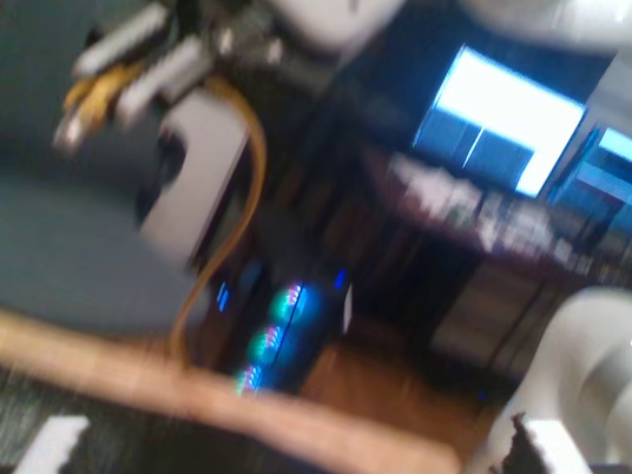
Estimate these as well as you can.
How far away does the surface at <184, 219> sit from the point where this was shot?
Estimated at 224.1 cm.
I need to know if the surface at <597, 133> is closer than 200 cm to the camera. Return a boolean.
False
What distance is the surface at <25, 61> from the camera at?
Close to 136.5 cm.
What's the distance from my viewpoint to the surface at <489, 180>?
Somewhere near 237.8 cm.
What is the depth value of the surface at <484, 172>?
235.2 cm, roughly.
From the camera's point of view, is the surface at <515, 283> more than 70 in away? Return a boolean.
True
